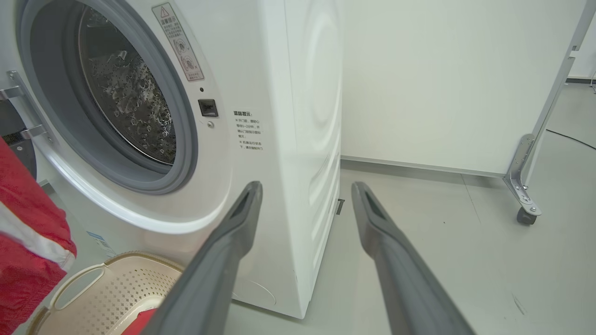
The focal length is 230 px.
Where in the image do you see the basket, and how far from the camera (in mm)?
(107, 288), 495 mm

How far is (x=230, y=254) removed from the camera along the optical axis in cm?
7.2

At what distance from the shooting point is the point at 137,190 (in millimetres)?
425

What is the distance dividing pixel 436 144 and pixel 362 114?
0.286 m

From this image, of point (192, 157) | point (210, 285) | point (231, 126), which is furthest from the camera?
point (192, 157)

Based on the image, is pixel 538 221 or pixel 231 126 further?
pixel 538 221

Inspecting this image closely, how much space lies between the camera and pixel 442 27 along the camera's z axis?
2.023 ft

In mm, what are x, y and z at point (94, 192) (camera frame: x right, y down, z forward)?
(-426, 23, 475)

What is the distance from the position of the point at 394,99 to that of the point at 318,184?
1.610ft

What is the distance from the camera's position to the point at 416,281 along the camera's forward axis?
0.062 metres

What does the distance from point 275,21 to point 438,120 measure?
28.96 inches

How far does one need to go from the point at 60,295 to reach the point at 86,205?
185 mm

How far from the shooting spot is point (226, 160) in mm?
311

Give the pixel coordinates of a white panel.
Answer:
[443, 79]

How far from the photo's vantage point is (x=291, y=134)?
11.35 inches

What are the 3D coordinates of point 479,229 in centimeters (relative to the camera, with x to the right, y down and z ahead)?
(57.1, 14.8, 67.6)

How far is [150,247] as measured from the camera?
507 mm

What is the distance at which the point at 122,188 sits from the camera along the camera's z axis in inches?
17.50

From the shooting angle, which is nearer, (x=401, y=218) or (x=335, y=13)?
(x=335, y=13)
